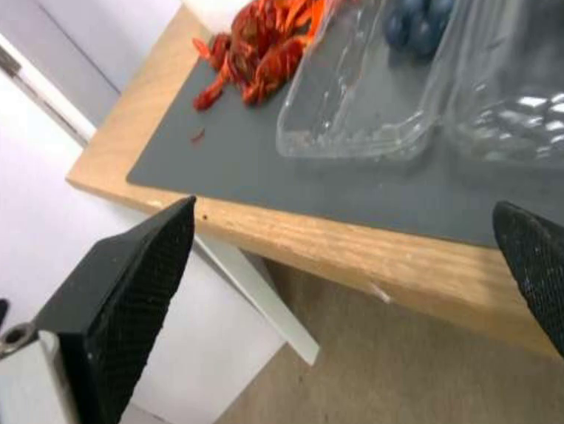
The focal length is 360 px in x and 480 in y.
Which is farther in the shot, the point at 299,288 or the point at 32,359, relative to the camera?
the point at 299,288

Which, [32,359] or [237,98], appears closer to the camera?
[32,359]

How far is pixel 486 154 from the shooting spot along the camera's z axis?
0.16 meters

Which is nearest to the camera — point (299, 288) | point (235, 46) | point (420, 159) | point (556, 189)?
point (556, 189)

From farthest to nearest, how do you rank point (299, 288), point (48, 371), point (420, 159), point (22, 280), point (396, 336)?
point (299, 288) > point (396, 336) > point (22, 280) > point (420, 159) > point (48, 371)

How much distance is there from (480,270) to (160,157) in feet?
1.23

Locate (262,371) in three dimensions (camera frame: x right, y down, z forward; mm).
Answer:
(-66, 423, 1295)

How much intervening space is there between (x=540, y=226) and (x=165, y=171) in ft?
1.23

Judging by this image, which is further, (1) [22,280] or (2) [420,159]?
(1) [22,280]

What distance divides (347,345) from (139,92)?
0.81 m

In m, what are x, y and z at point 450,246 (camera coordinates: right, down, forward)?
(0.074, 0.012, 0.152)

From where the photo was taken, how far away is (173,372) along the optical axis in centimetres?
116.7

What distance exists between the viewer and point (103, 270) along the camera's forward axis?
8.6 cm

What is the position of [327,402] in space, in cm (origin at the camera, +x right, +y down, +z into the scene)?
(13.9, 43.0, 108.6)

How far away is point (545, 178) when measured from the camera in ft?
0.45

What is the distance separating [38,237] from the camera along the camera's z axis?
32.67 inches

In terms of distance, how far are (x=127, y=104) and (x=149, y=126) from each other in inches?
7.77

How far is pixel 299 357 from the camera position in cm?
122.3

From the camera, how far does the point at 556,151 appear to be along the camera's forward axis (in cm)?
14.0

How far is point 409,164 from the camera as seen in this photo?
0.615 ft

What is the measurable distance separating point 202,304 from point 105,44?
0.63 m

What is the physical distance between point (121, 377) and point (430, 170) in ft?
0.50

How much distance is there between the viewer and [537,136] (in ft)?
0.48
